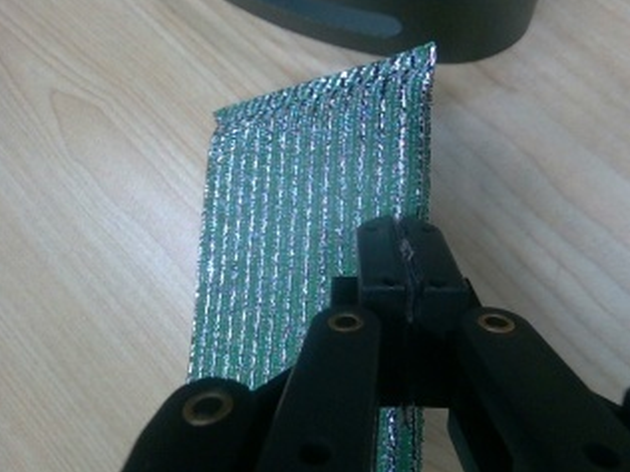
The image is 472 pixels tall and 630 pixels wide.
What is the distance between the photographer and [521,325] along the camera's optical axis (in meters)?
0.069

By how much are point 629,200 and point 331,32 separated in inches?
4.98

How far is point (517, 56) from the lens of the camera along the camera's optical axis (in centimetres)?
16.0

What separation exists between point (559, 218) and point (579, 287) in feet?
0.085

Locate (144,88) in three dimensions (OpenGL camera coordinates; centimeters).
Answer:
(-7.2, 6.3, -19.0)

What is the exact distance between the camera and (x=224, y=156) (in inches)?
6.80

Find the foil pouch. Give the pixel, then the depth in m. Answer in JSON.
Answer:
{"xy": [315, 184], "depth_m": 0.144}

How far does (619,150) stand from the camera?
0.148m

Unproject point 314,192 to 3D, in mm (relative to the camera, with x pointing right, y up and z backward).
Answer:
(0, 14, -144)

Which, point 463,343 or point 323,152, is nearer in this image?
point 463,343

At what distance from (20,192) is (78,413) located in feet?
0.317

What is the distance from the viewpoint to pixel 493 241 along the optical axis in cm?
15.4

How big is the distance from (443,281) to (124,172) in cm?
15.4

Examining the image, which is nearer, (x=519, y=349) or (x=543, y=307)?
(x=519, y=349)

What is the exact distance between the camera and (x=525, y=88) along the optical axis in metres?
0.158

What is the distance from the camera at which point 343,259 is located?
13.1cm

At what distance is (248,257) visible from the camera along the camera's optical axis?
0.161m

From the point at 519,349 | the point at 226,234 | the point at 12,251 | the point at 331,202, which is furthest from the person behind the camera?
the point at 12,251
